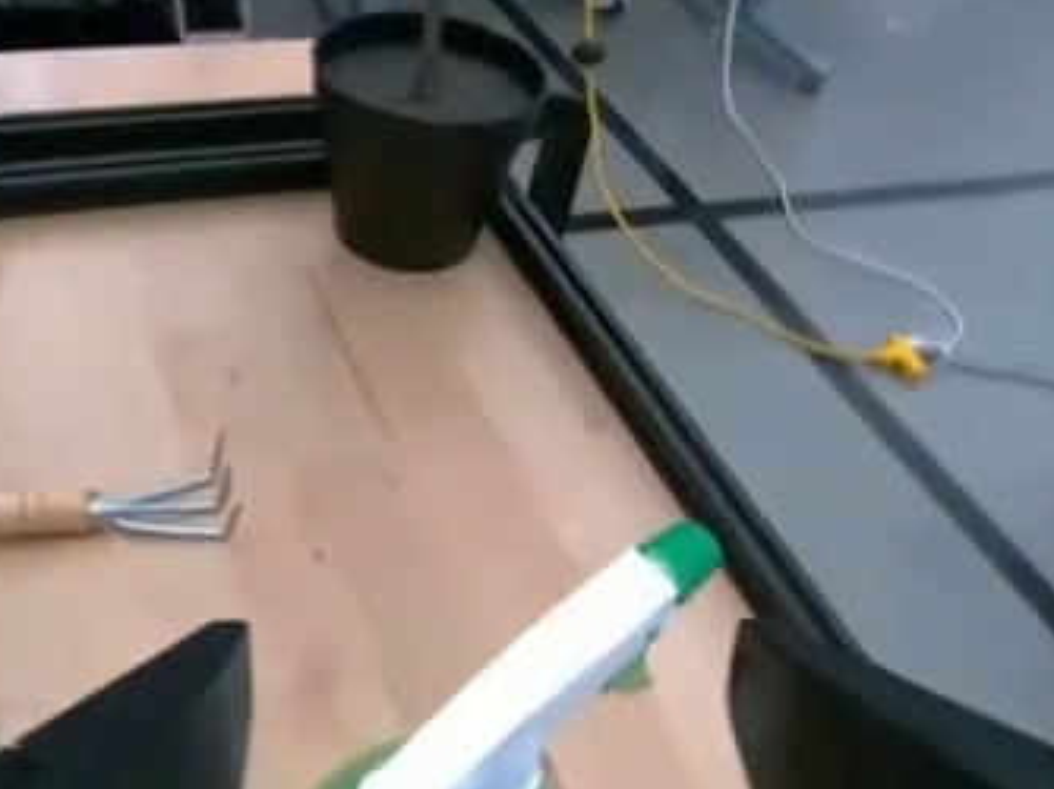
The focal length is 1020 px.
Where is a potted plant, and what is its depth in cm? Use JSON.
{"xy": [427, 83], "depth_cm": 50.0}
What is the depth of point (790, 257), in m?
2.184
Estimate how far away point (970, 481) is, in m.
1.762
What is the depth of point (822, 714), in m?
0.085
